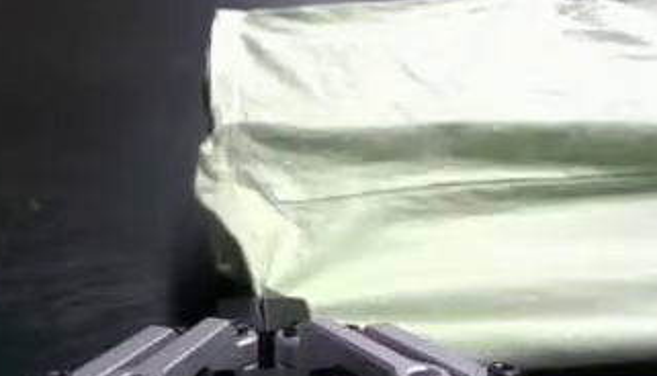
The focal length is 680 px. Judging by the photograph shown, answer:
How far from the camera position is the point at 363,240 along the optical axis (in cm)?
27.9

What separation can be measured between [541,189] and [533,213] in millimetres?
14

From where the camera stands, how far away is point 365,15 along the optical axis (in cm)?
46.9

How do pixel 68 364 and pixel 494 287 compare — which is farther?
pixel 494 287

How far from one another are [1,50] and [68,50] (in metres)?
0.056

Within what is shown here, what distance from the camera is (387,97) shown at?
1.190ft

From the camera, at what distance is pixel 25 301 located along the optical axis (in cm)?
24.7

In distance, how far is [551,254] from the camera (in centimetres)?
28.0

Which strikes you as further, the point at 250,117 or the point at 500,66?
the point at 500,66

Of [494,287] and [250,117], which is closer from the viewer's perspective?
[494,287]

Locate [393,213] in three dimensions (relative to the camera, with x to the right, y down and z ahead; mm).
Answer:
(26, 10, 292)

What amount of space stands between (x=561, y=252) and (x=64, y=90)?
29.4 centimetres

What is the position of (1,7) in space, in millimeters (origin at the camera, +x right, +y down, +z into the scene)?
(-281, -155, 536)

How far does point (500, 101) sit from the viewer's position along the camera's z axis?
13.85 inches

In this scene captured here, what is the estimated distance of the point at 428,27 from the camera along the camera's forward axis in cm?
44.7

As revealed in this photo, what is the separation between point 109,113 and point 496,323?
0.240 metres

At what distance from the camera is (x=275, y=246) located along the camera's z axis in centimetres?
26.6

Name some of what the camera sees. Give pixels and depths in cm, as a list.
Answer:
- T-shirt (537,156): 32.1 cm
